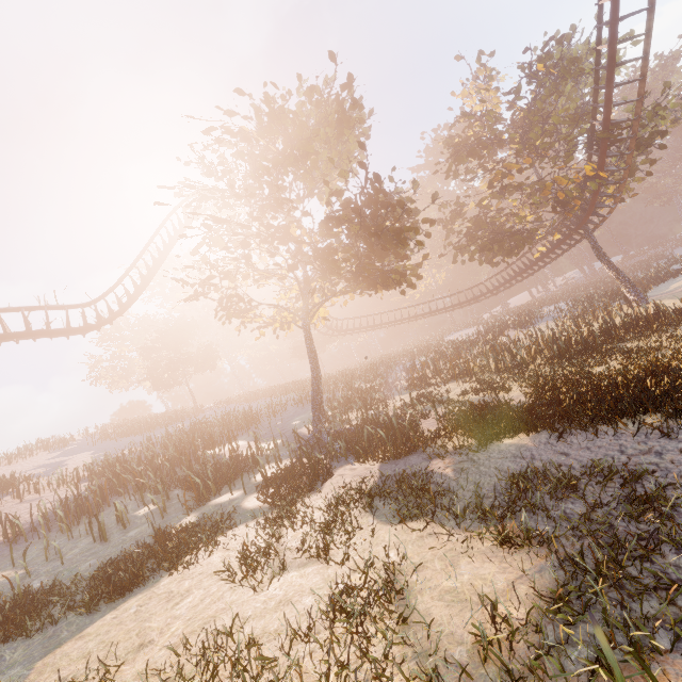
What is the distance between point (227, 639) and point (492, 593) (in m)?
3.67

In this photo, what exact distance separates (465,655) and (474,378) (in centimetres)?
1612

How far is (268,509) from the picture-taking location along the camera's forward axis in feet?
31.3

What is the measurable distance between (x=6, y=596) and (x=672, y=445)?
51.3 feet

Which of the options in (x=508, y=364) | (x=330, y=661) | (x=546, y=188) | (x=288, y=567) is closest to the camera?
(x=330, y=661)

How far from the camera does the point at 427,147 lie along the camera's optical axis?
6862 centimetres

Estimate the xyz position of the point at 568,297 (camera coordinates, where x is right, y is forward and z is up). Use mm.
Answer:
(30169, 45219, 5723)

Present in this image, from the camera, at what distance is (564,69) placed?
21578mm

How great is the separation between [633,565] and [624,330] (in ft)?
57.0

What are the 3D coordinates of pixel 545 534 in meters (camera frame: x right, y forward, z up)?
(3.06, 5.11, -2.90)

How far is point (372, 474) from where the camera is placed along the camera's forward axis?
945 cm

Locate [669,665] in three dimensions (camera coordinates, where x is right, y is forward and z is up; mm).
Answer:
(2875, 2982, -2838)

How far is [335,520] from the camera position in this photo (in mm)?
7406

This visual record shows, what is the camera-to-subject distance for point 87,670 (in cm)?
548

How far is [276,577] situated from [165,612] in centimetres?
219

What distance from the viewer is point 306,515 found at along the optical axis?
8.27 metres

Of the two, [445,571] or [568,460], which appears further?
[568,460]

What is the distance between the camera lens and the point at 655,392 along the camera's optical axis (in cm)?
833

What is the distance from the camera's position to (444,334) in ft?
189

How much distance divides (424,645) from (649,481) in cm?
442

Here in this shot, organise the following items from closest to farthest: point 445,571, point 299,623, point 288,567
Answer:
1. point 299,623
2. point 445,571
3. point 288,567

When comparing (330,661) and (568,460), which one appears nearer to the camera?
(330,661)

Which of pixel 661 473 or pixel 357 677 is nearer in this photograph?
pixel 357 677
